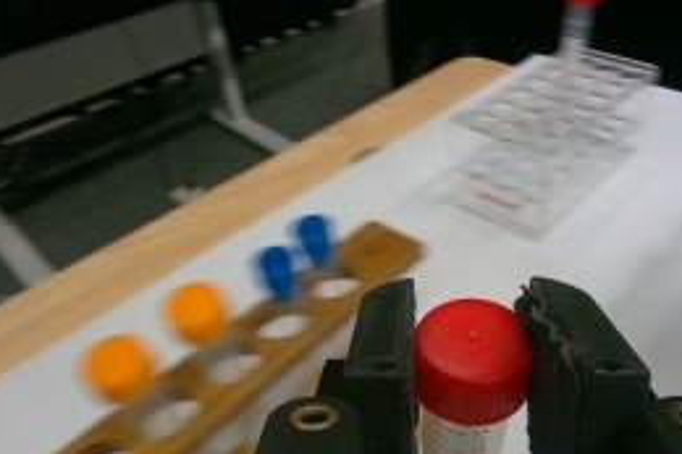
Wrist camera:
width across the orange cap at (116, 366) (cm) = 2.2
Distance (the red cap at (473, 355), the orange cap at (116, 366)) (cm) = 13.8
the orange cap at (116, 366) range from camera (cm) = 17.7
range to the red cap at (473, 355) (cm) = 8.5
